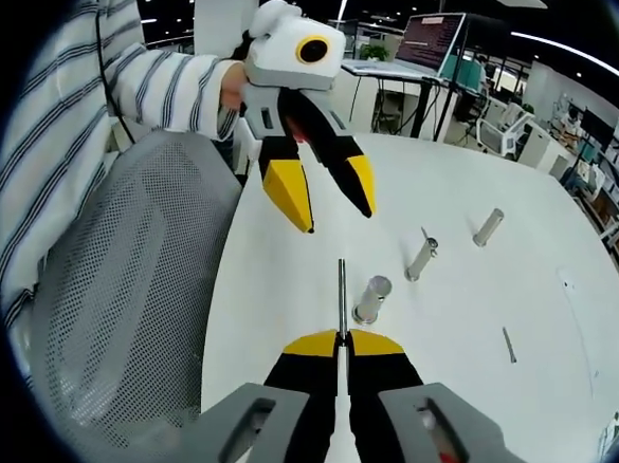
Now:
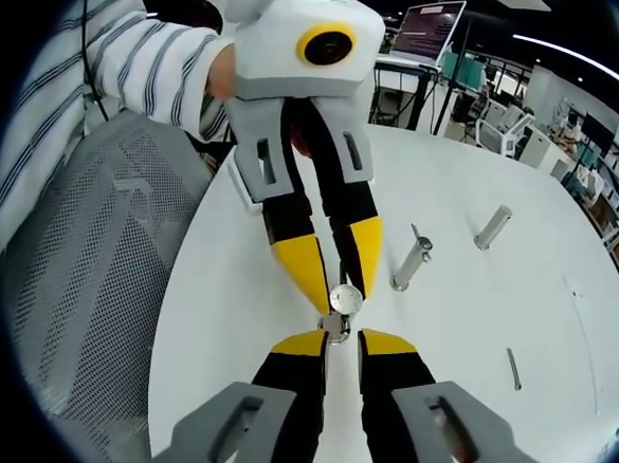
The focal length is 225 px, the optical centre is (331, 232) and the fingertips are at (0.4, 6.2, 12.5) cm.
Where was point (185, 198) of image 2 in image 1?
[221, 206]
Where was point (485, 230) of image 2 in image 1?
[482, 230]
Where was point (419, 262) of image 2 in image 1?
[428, 257]
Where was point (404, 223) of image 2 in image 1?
[415, 225]
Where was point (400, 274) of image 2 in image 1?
[413, 267]
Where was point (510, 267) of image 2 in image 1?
[505, 261]
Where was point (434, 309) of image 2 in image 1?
[441, 296]
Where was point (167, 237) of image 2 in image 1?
[208, 244]
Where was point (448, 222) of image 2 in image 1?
[450, 222]
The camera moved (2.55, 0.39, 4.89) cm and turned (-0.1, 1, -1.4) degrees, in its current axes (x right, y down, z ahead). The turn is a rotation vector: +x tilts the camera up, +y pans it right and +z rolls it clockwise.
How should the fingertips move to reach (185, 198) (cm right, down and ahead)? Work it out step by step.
Same point in image 1: (221, 206)
Lens distortion: too large to triangulate
Depth by eye ≈ 25.1 cm
Right of the camera ≈ -19.5 cm
Down from the camera ≈ -4.6 cm
From the fingertips = (right, down, depth) - fingertips = (-19.5, -4.6, 25.1) - (0.4, 6.2, 12.5) = (-19.9, -10.8, 12.6) cm
Between the fingers? no
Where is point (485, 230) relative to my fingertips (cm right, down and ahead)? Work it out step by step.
Same point in image 1: (482, 230)
Lens distortion: too large to triangulate
Depth by eye ≈ 24.3 cm
Right of the camera ≈ 19.9 cm
Down from the camera ≈ -0.2 cm
From the fingertips = (right, down, depth) - fingertips = (19.9, -0.2, 24.3) - (0.4, 6.2, 12.5) = (19.5, -6.4, 11.8) cm
Between the fingers? no
